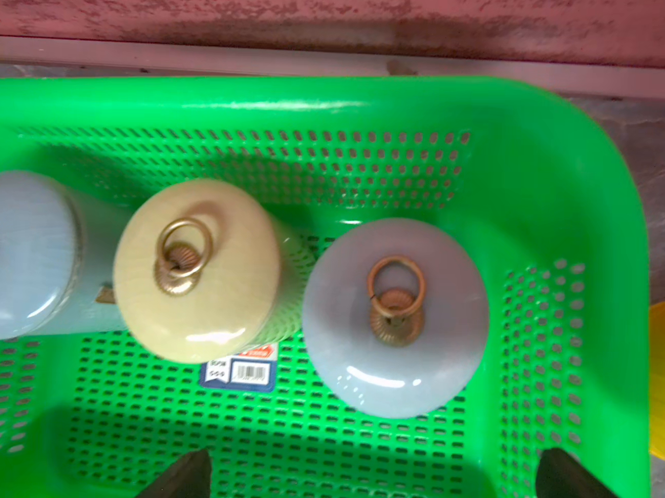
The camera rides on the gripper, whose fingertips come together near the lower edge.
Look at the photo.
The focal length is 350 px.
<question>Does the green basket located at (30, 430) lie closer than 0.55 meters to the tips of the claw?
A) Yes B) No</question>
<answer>A) Yes</answer>
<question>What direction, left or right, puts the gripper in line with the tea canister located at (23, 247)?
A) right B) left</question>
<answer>B) left</answer>
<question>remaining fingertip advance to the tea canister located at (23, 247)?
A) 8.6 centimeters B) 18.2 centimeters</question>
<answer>A) 8.6 centimeters</answer>
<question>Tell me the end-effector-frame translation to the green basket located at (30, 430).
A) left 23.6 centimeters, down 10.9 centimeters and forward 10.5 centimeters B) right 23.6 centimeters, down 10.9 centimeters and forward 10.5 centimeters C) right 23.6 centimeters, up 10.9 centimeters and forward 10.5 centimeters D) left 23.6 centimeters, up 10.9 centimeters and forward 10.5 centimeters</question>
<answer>A) left 23.6 centimeters, down 10.9 centimeters and forward 10.5 centimeters</answer>
